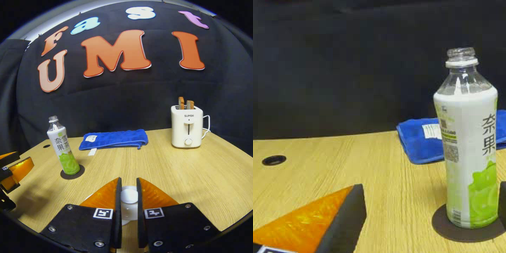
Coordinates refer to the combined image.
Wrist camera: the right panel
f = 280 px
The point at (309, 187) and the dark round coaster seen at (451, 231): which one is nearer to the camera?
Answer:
the dark round coaster seen at (451, 231)
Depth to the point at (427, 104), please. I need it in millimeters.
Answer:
around 617 millimetres
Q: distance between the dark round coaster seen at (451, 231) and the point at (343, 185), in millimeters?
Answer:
around 214 millimetres
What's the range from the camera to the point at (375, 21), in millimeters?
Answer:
around 543 millimetres
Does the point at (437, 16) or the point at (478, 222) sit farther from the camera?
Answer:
the point at (437, 16)
